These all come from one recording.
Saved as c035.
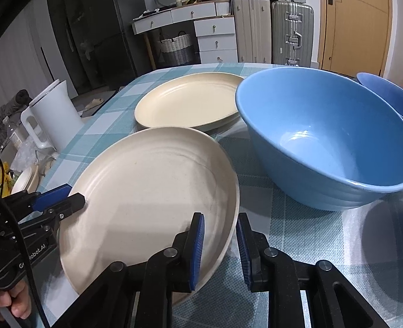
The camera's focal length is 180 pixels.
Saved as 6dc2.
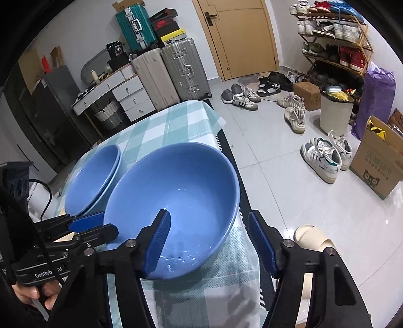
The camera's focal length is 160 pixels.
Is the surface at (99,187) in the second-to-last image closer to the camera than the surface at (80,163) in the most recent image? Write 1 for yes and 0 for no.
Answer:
1
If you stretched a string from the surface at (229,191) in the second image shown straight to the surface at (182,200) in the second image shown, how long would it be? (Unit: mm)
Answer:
~97mm
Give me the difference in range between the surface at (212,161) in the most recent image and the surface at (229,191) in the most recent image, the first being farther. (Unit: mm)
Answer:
~27mm
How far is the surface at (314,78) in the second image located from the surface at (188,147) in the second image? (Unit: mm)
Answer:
~1766mm
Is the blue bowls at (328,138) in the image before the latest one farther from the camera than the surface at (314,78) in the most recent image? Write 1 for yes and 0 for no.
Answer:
0
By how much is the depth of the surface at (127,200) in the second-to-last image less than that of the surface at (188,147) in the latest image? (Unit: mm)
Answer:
55mm
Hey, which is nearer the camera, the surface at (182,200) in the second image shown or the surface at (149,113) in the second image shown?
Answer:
The surface at (182,200) in the second image shown
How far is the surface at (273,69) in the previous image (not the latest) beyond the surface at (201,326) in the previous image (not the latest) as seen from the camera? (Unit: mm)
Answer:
~69mm
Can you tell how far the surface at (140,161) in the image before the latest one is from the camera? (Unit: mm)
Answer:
~211mm
